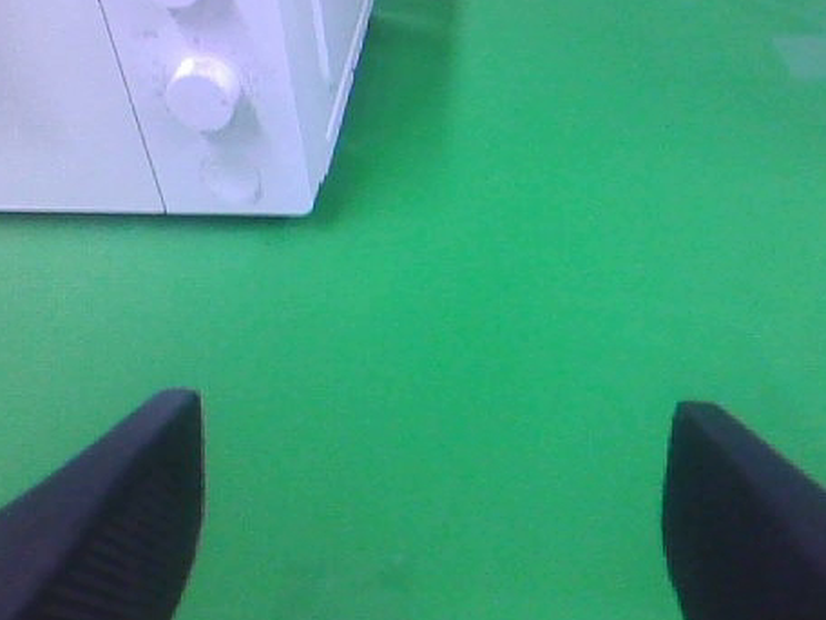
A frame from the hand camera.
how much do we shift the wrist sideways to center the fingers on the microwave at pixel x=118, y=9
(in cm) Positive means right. -15.7
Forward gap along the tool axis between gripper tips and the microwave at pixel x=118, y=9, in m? 0.373
